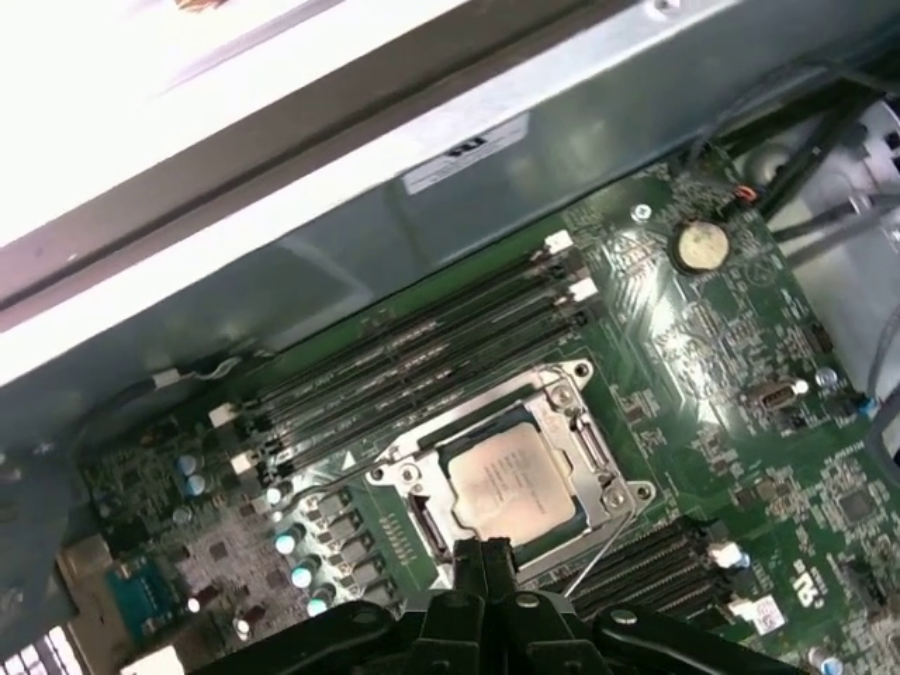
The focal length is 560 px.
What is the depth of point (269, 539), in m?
0.231
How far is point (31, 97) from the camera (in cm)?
26.0
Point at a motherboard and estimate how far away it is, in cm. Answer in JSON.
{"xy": [613, 393], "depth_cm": 22.9}
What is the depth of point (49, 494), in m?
0.182
